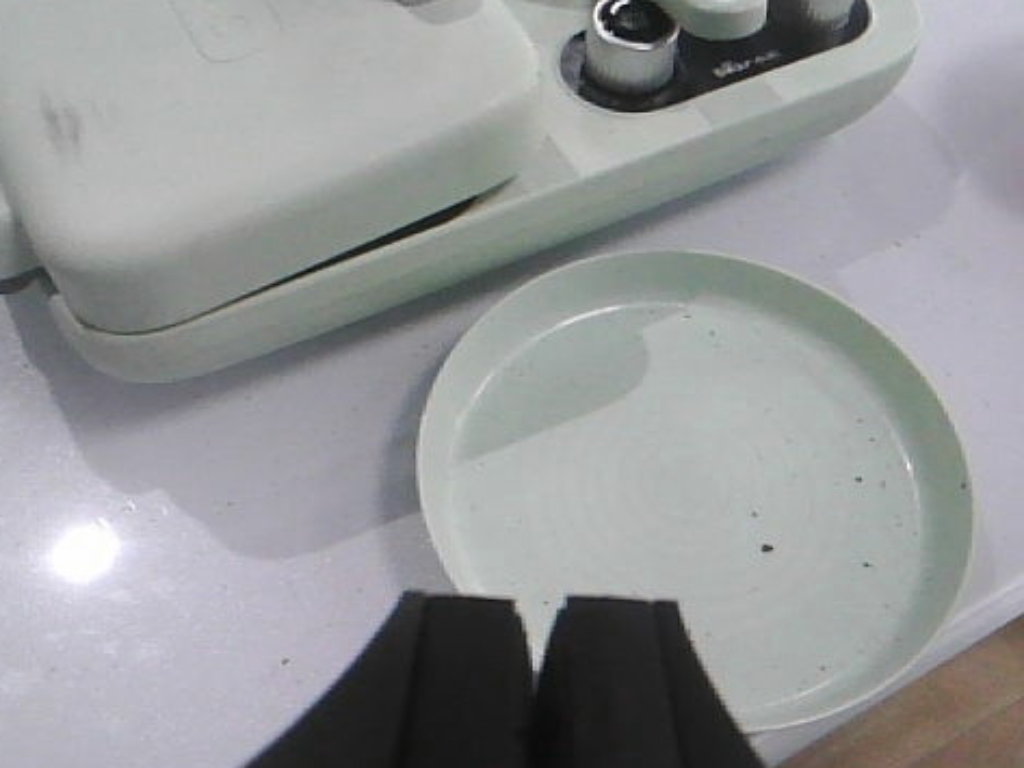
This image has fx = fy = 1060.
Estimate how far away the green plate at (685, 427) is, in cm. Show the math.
True span ≈ 18.4 cm
Edge pixels: (441, 372), (960, 578)
Span in the image = sqrt((960 - 441)^2 + (578 - 372)^2) = 558 px
Depth = focal length * true span / span in the image = 1060 * 18.4 / 558 = 35.0 cm
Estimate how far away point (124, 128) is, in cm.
31.5
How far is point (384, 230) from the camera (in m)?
0.34
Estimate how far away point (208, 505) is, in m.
0.36
